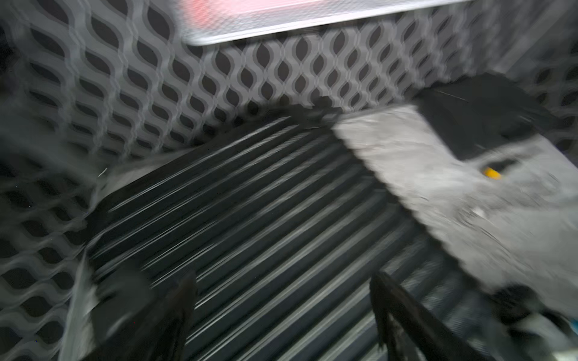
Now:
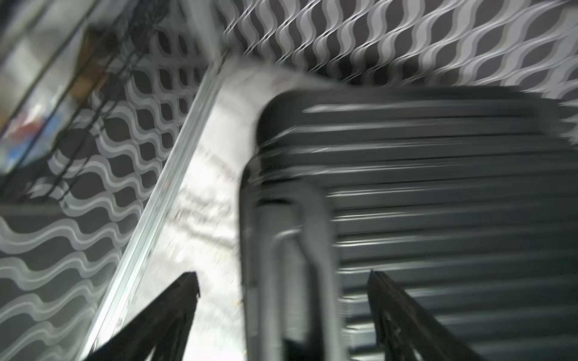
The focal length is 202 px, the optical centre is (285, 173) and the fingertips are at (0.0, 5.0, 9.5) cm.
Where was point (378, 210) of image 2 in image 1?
[187, 256]
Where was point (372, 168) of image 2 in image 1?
[174, 227]
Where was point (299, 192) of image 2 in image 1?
[117, 282]
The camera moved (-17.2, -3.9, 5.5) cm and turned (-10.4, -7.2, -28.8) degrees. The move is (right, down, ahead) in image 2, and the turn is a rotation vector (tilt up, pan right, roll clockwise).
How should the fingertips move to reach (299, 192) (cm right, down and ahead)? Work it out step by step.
Match in image 1: (117, 282)
Lens distortion: small
Without the rotation = (117, 282) rotated by (10.4, 7.2, 28.8) degrees = (142, 158)
Parallax in x = 142 - 299 = -157 px
Pixels from centre = 142 - 285 = -143 px
Depth = (focal length · move right - pixels from centre · move ahead) / parallax = (202 · (-17.2) - (-143) · 5.5) / (-157) = (-3474.4 - (-786.5)) / (-157) = -2687.9 / (-157) = 17.1 cm
Right of the camera = (x - centre x) · depth / focal length = (299 - 285) · 17.1 / 202 = 1.2 cm
Down from the camera = (y - centre y) · depth / focal length = (192 - 173) · 17.1 / 202 = 1.6 cm
From the fingertips = (right, down, depth) - fingertips = (1.2, 1.6, 17.1) - (0.0, 5.0, 9.5) = (1.2, -3.4, 7.6) cm
Between the fingers? no
